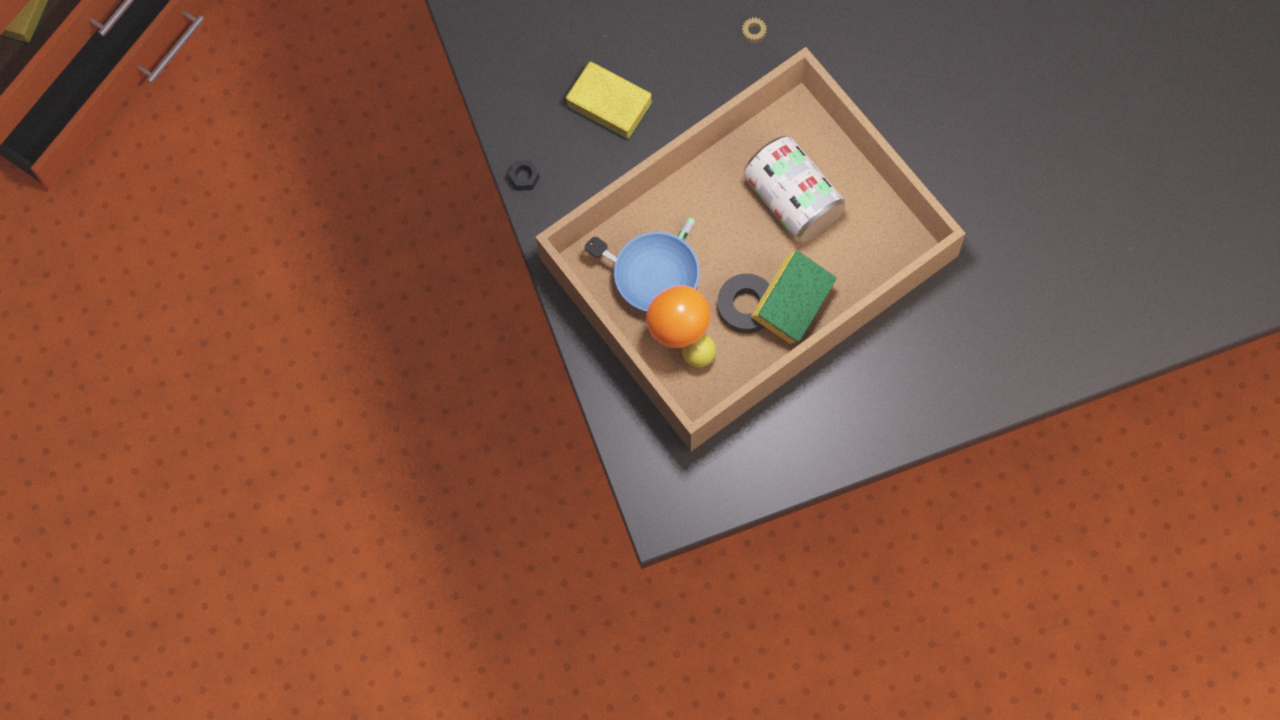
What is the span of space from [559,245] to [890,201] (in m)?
0.402

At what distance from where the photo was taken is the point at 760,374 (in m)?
2.476

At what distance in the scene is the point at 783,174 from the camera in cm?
254.9

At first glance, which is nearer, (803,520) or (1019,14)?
(1019,14)

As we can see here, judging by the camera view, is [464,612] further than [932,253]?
Yes

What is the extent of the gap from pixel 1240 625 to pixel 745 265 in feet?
3.502

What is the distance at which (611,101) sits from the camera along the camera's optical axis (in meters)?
2.630

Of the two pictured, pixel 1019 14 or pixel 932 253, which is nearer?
pixel 932 253

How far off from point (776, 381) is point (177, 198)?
129.2 centimetres

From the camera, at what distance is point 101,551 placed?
3.246 m

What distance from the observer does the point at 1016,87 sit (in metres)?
2.657

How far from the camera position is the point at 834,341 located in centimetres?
254.1

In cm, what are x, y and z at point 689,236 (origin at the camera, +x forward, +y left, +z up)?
(260.6, -5.9, 14.8)

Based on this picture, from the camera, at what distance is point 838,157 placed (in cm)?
263.2

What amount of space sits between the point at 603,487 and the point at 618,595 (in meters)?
0.166

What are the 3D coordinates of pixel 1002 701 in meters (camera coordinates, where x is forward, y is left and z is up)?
(3.142, -0.525, -0.494)

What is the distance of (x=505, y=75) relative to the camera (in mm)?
2680
